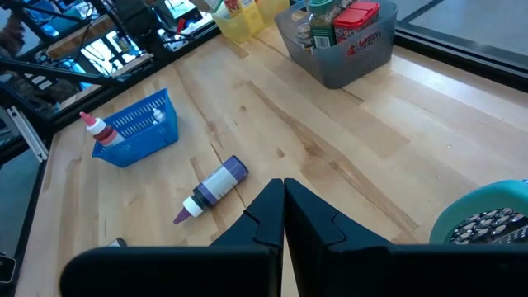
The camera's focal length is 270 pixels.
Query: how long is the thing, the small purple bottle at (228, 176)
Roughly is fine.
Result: 12 cm
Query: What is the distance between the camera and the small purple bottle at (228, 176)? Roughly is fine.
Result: 36 cm
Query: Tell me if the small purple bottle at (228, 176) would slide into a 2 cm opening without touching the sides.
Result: no
